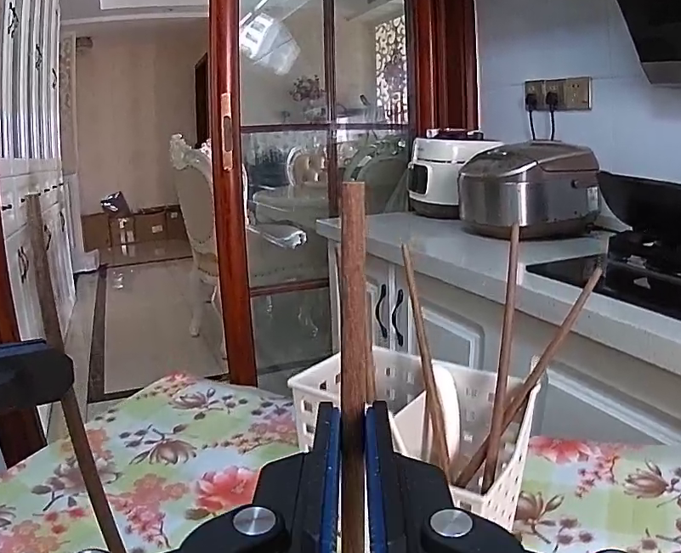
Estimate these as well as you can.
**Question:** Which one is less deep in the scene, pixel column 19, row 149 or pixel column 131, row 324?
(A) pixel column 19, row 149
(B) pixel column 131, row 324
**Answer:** (A) pixel column 19, row 149

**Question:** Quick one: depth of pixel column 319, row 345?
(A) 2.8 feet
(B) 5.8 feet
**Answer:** (B) 5.8 feet

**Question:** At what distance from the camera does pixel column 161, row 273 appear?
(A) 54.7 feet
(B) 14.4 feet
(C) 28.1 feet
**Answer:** (B) 14.4 feet

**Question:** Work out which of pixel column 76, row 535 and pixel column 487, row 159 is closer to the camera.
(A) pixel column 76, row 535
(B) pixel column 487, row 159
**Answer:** (A) pixel column 76, row 535

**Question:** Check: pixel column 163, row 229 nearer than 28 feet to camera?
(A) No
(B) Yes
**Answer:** (B) Yes

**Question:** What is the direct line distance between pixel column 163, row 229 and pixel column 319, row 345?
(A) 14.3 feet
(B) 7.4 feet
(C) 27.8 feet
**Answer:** (A) 14.3 feet

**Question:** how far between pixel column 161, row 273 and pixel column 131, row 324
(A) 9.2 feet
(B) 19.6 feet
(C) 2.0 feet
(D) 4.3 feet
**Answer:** (D) 4.3 feet

